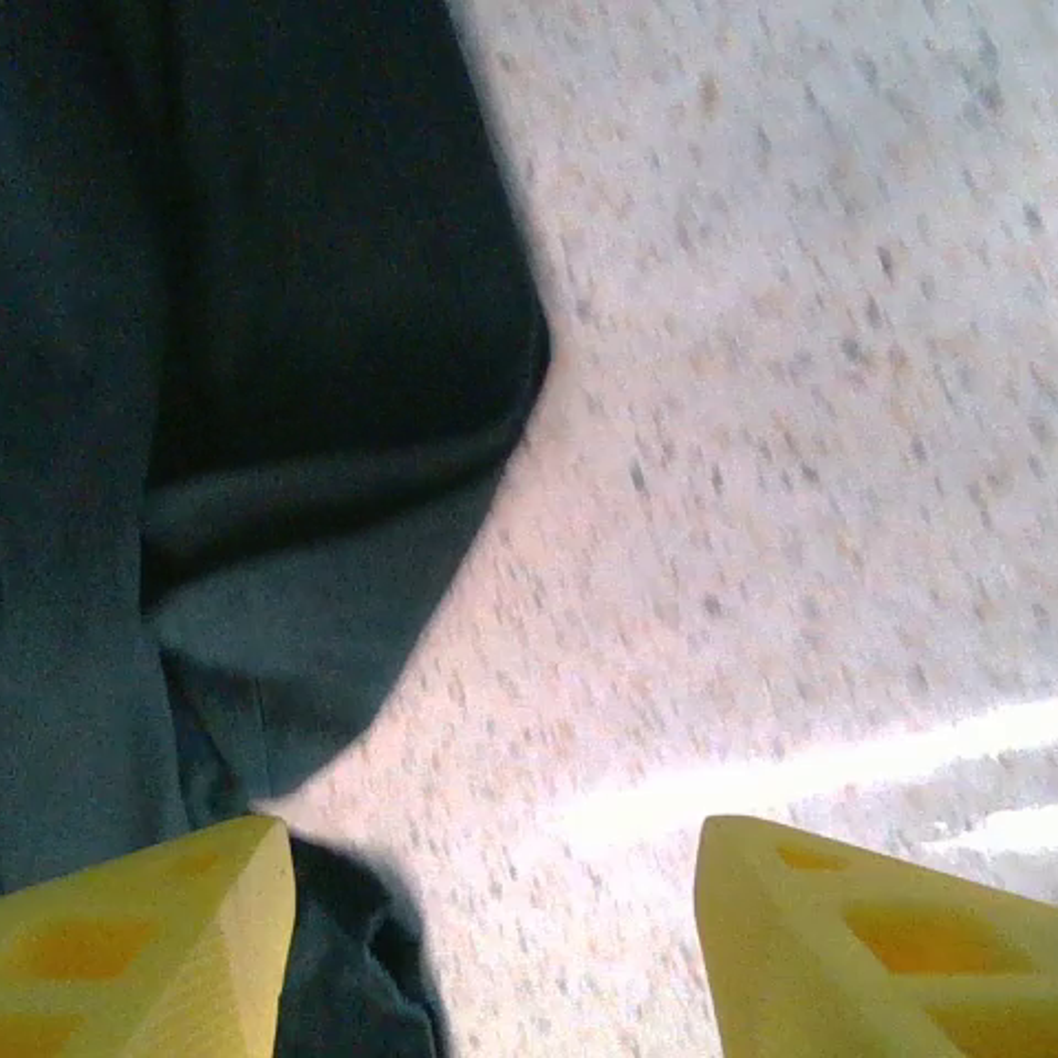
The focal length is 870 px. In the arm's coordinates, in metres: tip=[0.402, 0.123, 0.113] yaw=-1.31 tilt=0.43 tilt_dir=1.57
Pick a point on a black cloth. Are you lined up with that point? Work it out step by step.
Black cloth: at (184, 375)
Spot straight below the gripper: (686, 547)
Gap right in the picture: about -0.112 m
Gap up in the picture: about 0.032 m
Picture right, in the arm's axes = (cos(yaw), sin(yaw)) = (cos(-1.31), sin(-1.31)) = (0.258, -0.966)
Picture up, in the arm's axes = (-sin(yaw), cos(yaw)) = (0.966, 0.258)
Move = gap right * picture right + gap up * picture up = -0.112 * (0.258, -0.966) + 0.032 * (0.966, 0.258) = (0.002, 0.116) m
Goal = tip + move = (0.402, 0.123) + (0.002, 0.116) = (0.404, 0.239) m
Distance to move = sqrt(0.002^2 + 0.116^2) = 0.116 m
Lined up (within 0.02 m)? 0.116 >= 0.02, so no
